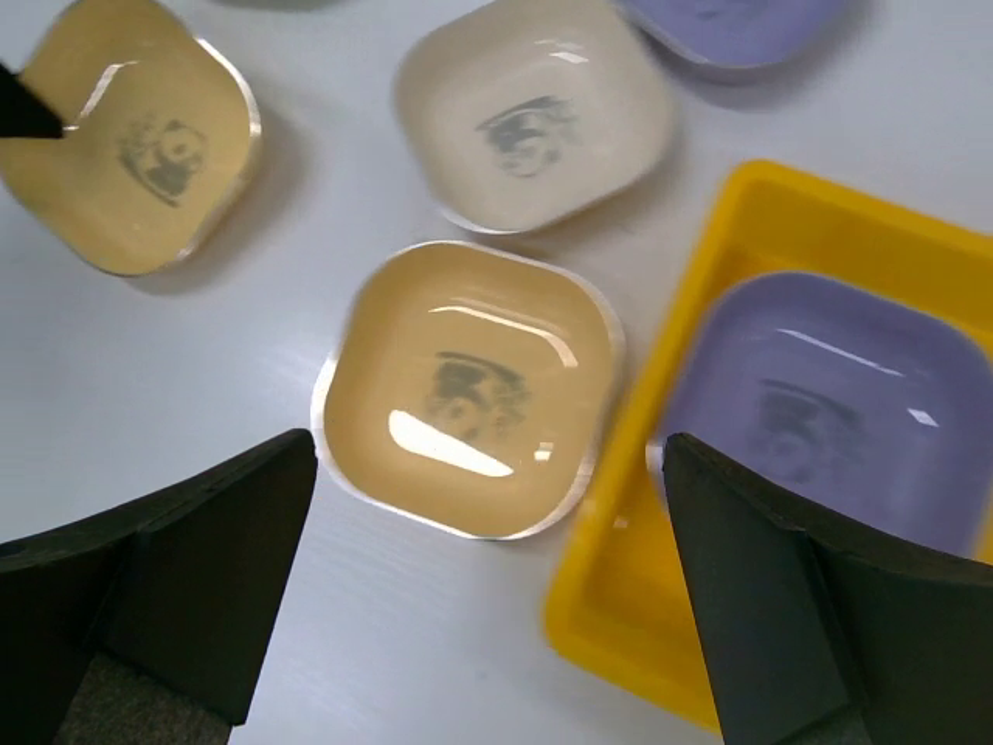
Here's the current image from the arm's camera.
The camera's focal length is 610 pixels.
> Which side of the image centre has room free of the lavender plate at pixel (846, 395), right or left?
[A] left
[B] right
A
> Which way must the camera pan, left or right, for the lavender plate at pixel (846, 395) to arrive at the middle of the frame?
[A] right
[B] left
A
